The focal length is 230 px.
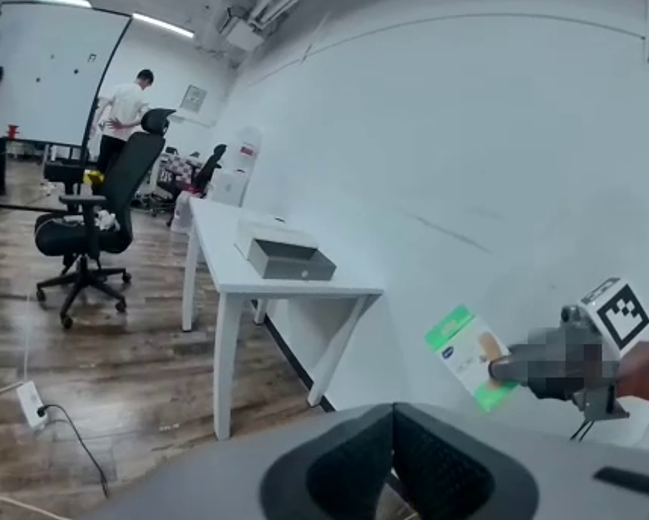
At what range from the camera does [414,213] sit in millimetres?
806

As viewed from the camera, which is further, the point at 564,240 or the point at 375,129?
the point at 375,129

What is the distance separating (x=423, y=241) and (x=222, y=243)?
66.8 centimetres

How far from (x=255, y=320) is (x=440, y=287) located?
1.314 m

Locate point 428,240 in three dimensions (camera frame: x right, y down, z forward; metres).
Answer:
(0.358, -0.077, 0.746)

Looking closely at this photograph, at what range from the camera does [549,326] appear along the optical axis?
0.404 m

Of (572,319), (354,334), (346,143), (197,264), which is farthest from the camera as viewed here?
(197,264)

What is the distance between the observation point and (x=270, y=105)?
2.251 meters

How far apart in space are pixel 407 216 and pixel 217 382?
87.7 cm

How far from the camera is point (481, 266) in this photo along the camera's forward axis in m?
0.589

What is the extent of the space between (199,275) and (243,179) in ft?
3.179

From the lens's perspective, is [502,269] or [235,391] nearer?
[502,269]

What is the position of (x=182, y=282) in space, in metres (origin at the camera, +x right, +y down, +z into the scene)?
(-1.125, 0.150, 1.766)

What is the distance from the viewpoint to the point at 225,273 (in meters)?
0.554

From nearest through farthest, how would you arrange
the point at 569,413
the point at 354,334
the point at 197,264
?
the point at 569,413, the point at 354,334, the point at 197,264

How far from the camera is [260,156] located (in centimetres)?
214.4

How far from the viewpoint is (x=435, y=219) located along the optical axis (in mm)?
734

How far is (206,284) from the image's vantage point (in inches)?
73.81

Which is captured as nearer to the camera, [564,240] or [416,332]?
[564,240]

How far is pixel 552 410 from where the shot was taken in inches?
13.47

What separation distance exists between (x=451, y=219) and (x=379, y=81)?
3.058 ft

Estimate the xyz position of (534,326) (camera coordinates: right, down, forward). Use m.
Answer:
(0.570, 0.174, 0.437)

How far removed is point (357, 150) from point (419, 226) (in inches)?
22.36
